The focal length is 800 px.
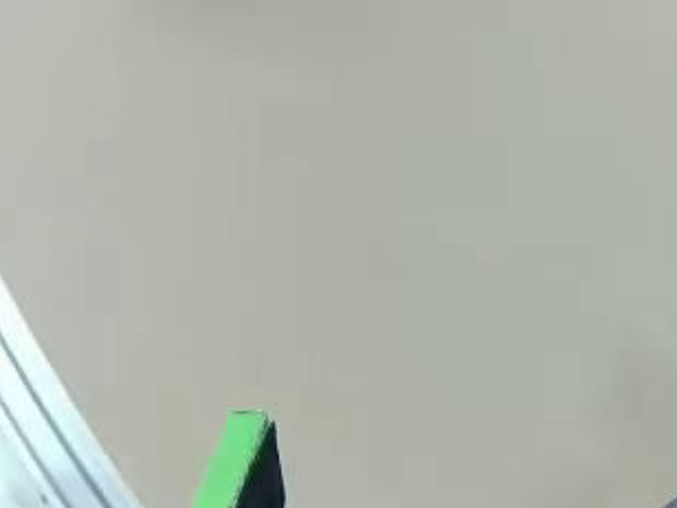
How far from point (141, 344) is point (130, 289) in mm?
32

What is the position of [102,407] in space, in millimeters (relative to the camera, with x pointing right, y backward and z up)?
(-141, -454, -90)

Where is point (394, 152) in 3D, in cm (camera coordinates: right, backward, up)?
(3.1, -44.6, 5.7)

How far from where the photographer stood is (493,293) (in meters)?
0.443

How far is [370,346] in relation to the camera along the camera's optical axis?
446 mm

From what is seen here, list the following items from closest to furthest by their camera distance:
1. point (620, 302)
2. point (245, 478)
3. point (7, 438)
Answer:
point (245, 478) < point (620, 302) < point (7, 438)

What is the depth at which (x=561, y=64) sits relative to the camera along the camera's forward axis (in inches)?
17.41

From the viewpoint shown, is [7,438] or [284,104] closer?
[284,104]

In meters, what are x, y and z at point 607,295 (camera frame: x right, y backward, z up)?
(0.153, -0.439, -0.025)

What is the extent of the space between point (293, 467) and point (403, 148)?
0.192 metres

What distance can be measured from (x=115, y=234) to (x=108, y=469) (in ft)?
0.746

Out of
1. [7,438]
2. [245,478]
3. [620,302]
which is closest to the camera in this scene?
[245,478]

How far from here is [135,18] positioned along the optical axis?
0.455m

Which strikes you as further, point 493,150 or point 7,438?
point 7,438

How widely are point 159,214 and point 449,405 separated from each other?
0.646 ft

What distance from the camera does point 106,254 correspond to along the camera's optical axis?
0.454m

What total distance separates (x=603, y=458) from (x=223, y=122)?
11.55 inches

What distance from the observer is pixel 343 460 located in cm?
44.7

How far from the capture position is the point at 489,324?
443 mm

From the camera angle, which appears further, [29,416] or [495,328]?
[29,416]

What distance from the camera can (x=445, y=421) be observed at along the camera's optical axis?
1.456 ft

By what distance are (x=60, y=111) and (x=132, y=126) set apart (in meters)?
0.048

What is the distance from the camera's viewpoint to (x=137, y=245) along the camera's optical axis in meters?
0.453
